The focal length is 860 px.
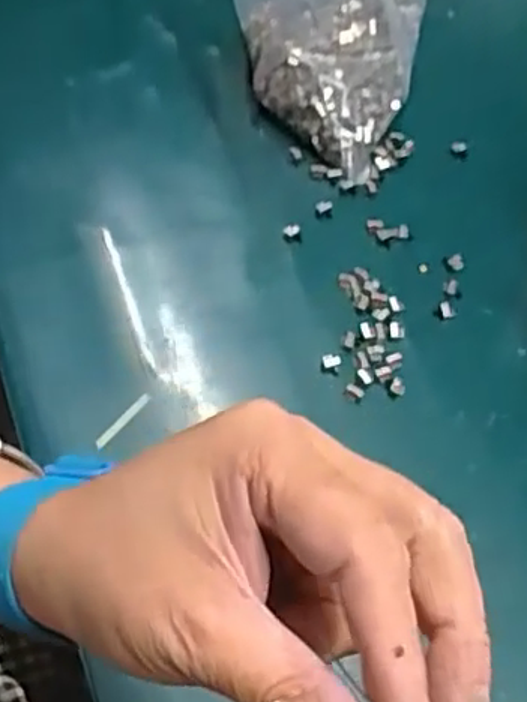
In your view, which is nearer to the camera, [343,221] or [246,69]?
[343,221]

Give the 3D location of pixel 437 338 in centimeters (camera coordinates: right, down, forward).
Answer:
(9.3, -0.5, 48.0)

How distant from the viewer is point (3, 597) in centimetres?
22.5

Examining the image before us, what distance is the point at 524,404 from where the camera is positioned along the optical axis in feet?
1.522

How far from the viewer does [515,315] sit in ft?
1.627

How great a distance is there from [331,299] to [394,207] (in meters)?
0.082

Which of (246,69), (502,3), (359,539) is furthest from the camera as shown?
(502,3)

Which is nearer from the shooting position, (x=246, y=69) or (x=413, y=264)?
(x=413, y=264)

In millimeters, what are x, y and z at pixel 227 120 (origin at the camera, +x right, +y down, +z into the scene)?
(-24, -141, 572)

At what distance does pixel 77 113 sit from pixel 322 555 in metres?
0.444

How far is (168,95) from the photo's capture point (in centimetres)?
58.0

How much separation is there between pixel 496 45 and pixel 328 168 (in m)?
0.190

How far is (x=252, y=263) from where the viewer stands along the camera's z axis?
50.2 cm

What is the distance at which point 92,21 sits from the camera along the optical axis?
0.619m

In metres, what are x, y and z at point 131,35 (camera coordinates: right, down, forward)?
(-0.089, -0.205, 0.608)

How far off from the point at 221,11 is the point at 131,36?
6.2cm

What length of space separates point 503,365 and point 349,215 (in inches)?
5.06

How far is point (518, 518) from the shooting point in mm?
418

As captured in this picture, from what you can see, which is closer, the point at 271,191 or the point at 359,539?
the point at 359,539

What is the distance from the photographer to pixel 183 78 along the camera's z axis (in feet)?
1.940

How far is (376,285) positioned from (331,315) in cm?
3.2

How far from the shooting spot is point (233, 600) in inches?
7.78

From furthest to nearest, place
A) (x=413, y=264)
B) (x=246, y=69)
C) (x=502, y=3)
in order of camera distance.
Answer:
(x=502, y=3)
(x=246, y=69)
(x=413, y=264)
